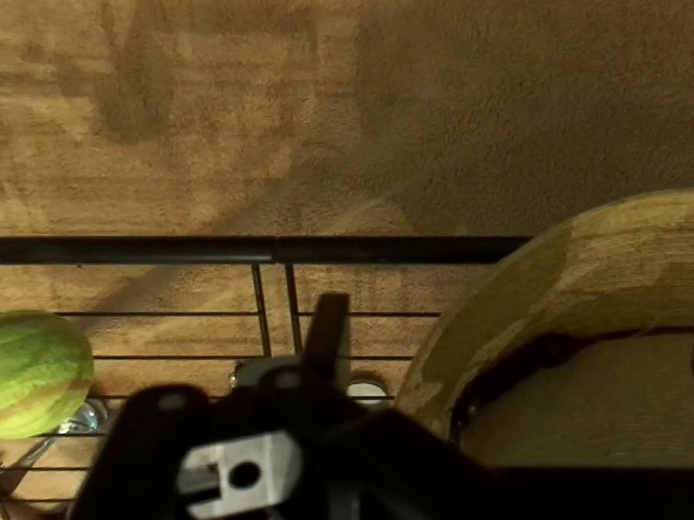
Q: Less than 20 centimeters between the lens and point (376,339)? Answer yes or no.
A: no
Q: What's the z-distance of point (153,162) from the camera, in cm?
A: Somewhere near 46.1 centimeters.
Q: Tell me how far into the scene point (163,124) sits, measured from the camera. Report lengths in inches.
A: About 17.5 inches.
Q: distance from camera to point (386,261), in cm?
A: Somewhere near 32.1 centimeters.
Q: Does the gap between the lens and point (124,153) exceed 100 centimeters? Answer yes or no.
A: no
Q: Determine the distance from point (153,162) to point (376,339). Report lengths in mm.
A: Looks like 218 millimeters.
